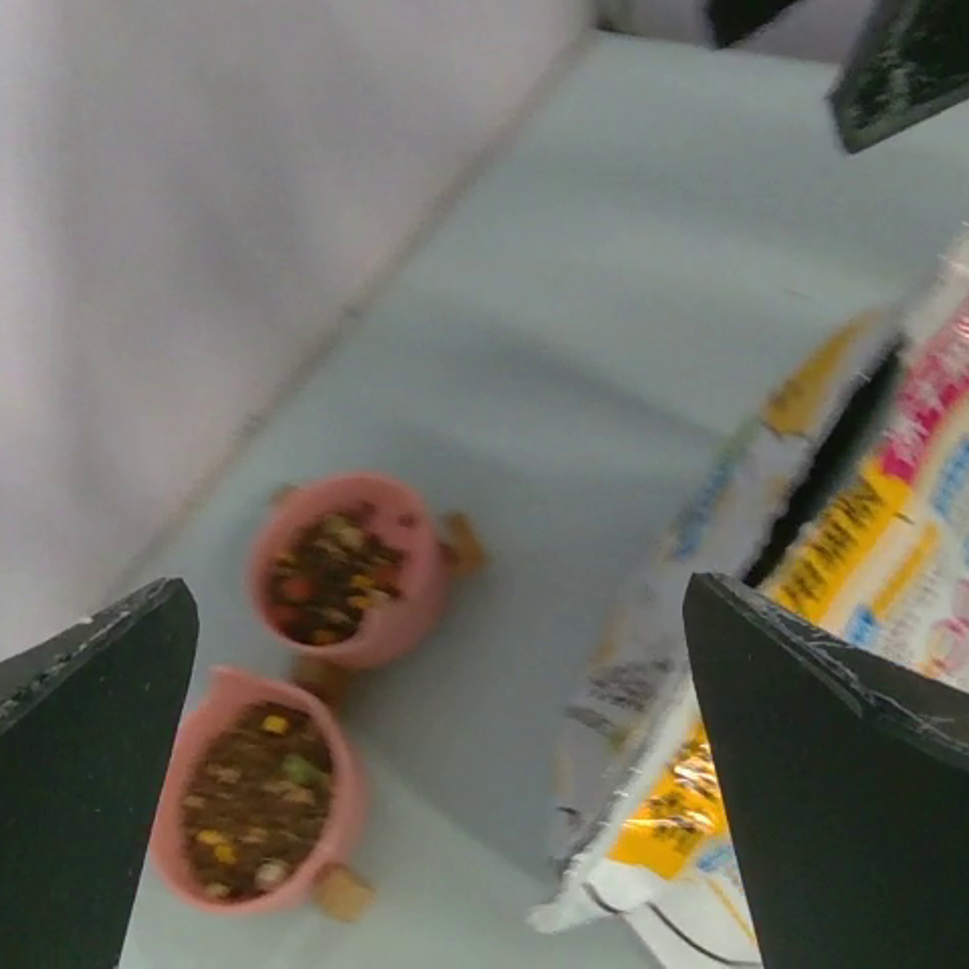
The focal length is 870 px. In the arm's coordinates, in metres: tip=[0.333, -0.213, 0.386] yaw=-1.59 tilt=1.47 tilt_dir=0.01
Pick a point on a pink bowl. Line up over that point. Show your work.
Pink bowl: pixel (400, 620)
Going straight down, the gripper lands at: (666, 914)
Offset right in the image ~ -0.129 m
Offset up in the image ~ 0.163 m
Image right, in the arm's axes = (cos(yaw), sin(yaw)) = (cos(-1.59), sin(-1.59)) = (-0.019, -1.000)
Image up, in the arm's axes = (-sin(yaw), cos(yaw)) = (1.000, -0.019)
Move = offset right * image right + offset up * image up = -0.129 * (-0.019, -1.000) + 0.163 * (1.000, -0.019) = (0.165, 0.126) m
New position = tip + move = (0.333, -0.213) + (0.165, 0.126) = (0.498, -0.087) m
Length of the move = sqrt(0.165**2 + 0.126**2) = 0.208 m
Lined up before the move (within 0.02 m)? 0.208 >= 0.02, so no
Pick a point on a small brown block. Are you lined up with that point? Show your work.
Small brown block: pixel (342, 889)
Going straight down, the gripper lands at: (666, 914)
Offset right in the image ~ -0.162 m
Offset up in the image ~ 0.015 m
Image right, in the arm's axes = (cos(yaw), sin(yaw)) = (cos(-1.59), sin(-1.59)) = (-0.019, -1.000)
Image up, in the arm's axes = (-sin(yaw), cos(yaw)) = (1.000, -0.019)
Move = offset right * image right + offset up * image up = -0.162 * (-0.019, -1.000) + 0.015 * (1.000, -0.019) = (0.018, 0.162) m
New position = tip + move = (0.333, -0.213) + (0.018, 0.162) = (0.351, -0.051) m
Length of the move = sqrt(0.018**2 + 0.162**2) = 0.163 m
Lined up (within 0.02 m)? 0.163 >= 0.02, so no
